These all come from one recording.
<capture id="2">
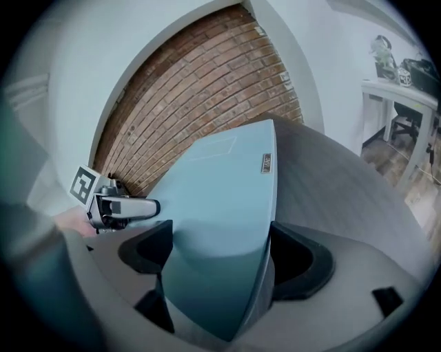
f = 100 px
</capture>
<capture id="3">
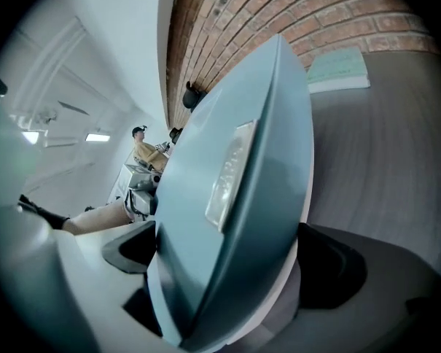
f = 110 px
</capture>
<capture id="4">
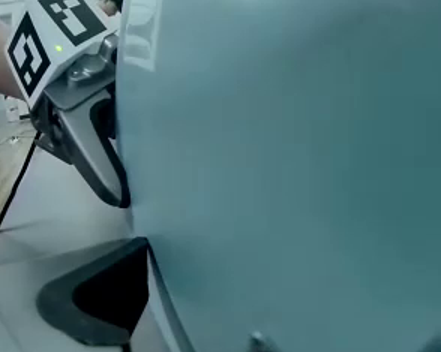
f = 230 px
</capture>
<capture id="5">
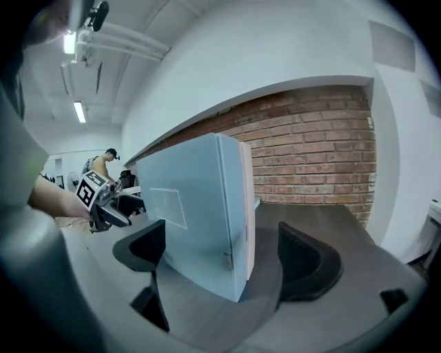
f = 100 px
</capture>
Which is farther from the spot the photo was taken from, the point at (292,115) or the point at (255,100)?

the point at (255,100)

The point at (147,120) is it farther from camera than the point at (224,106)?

yes

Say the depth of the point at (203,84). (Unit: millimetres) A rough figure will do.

624 millimetres

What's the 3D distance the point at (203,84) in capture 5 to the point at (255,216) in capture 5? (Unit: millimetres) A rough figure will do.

930 millimetres

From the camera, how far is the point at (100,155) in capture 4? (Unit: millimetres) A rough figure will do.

165 millimetres

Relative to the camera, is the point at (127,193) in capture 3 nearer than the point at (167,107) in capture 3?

yes

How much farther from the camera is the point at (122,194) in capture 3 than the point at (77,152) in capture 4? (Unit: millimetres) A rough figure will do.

36 millimetres

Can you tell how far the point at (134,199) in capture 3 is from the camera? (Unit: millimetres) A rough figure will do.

175 millimetres

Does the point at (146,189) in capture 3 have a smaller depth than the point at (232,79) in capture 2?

yes

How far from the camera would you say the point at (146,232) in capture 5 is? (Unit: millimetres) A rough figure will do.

52 millimetres

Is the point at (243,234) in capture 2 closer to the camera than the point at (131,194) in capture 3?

yes

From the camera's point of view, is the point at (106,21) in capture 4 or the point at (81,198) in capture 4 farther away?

the point at (81,198) in capture 4

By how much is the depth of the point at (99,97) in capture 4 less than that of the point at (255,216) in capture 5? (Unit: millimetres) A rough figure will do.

319 millimetres

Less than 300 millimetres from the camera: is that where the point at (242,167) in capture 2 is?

yes

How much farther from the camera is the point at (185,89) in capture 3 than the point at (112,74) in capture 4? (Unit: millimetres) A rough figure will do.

780 millimetres

